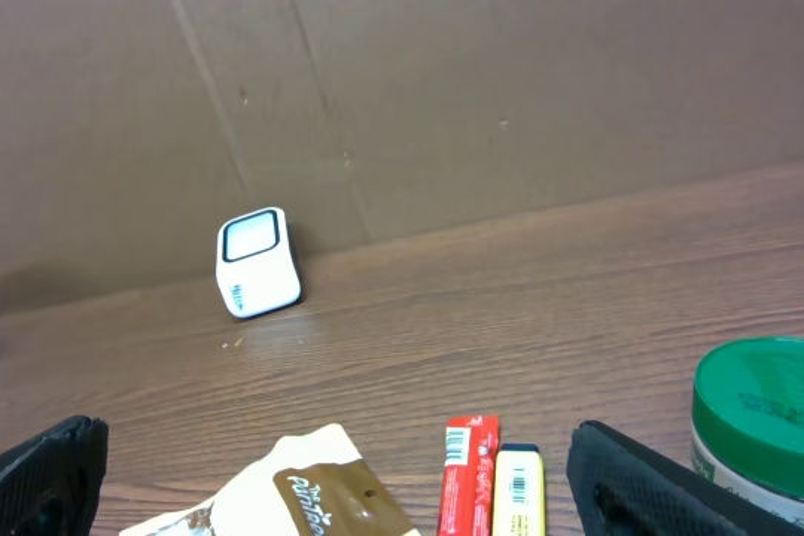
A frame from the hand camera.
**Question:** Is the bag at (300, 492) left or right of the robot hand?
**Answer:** Left

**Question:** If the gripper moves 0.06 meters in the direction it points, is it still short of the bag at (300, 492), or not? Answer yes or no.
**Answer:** Yes

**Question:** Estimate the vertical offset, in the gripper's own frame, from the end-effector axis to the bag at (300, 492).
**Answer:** 0.170 meters down

